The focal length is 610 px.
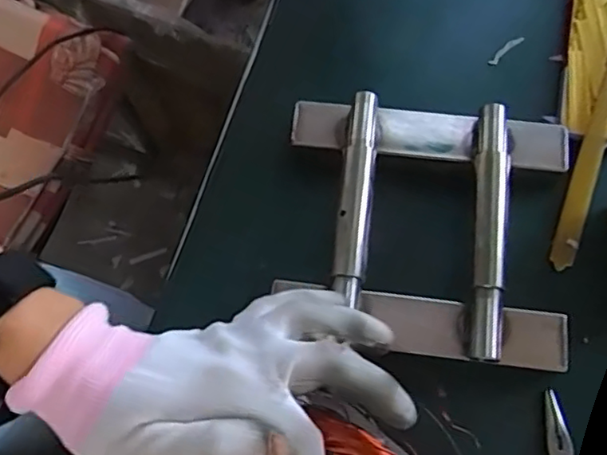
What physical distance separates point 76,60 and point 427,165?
46.5 centimetres

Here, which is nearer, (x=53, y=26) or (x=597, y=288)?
(x=597, y=288)

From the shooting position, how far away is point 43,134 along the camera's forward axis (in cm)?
71.9

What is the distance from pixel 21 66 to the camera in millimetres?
713

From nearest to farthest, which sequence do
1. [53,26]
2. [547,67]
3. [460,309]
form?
[460,309]
[547,67]
[53,26]

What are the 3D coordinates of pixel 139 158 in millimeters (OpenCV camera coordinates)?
(-334, -140, 1229)

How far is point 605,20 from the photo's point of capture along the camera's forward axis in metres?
0.491

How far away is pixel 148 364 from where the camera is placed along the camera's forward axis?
0.839ft

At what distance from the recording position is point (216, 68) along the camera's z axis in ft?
2.847

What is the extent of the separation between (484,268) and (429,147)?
0.331ft

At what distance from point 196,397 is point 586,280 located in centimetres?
31.2

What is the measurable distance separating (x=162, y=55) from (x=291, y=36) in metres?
0.413

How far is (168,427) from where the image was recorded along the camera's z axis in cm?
23.5

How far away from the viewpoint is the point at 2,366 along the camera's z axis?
0.257 metres

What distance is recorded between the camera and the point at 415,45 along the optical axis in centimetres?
52.6

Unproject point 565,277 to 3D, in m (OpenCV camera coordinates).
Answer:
(0.187, 0.036, 0.436)

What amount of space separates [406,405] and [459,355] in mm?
138

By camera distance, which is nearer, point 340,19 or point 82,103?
point 340,19

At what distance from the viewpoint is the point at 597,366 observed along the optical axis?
1.352 feet

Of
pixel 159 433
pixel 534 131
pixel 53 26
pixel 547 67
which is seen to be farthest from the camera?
pixel 53 26

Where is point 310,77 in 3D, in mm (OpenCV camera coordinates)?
(6, -134, 541)

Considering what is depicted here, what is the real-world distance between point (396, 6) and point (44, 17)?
43.6 centimetres
